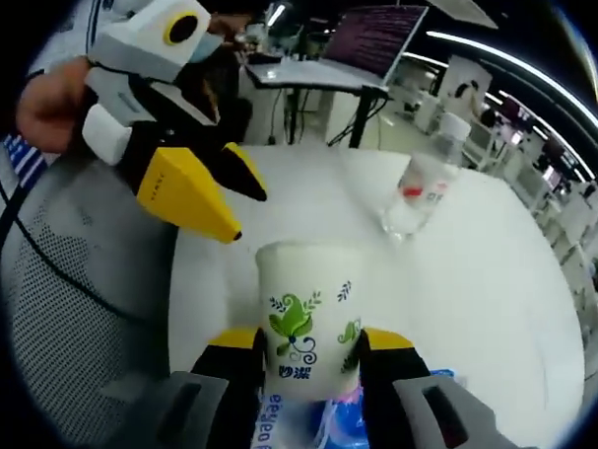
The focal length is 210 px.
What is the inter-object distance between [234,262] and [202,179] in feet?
0.51

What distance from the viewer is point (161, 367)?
0.423ft

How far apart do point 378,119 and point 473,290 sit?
127.20 inches

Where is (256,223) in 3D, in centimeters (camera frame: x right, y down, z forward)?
(-5.2, -0.1, 25.5)

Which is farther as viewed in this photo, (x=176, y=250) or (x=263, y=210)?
(x=263, y=210)

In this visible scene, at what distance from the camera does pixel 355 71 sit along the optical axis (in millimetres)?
373

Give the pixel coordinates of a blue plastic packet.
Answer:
(341, 428)

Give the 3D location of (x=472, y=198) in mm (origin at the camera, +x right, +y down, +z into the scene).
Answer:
(447, -70, 399)

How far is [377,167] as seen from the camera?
39.4 cm

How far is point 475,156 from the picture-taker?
67.04 inches

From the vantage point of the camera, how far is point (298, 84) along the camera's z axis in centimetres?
29.8

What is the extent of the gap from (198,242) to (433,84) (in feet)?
15.53

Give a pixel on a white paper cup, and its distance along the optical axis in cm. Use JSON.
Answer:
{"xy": [306, 315], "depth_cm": 8.4}

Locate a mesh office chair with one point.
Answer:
(69, 301)

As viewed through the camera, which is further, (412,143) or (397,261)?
(412,143)

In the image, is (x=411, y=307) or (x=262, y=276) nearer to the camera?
(x=262, y=276)

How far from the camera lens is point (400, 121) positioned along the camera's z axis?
9.823ft

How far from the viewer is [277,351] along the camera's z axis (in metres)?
0.08

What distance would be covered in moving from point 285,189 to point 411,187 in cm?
17.6

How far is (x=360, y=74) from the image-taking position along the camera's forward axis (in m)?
0.36
